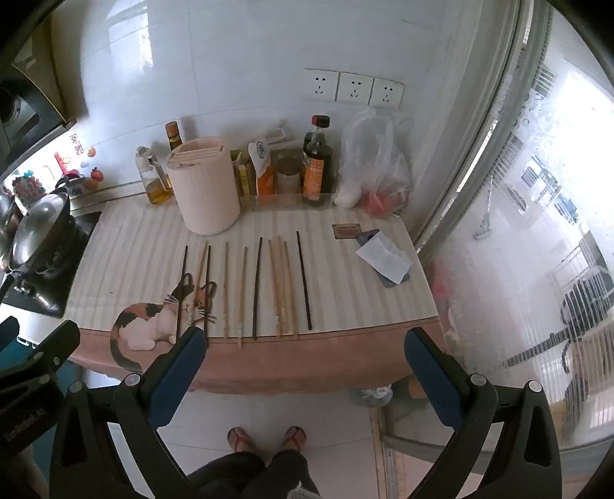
distance from camera to the point at (x=380, y=162) = 48.9 centimeters
which nearer the point at (x=250, y=344) or the point at (x=139, y=169) = The point at (x=250, y=344)
the point at (x=281, y=384) depth from viewpoint = 39.4 centimeters
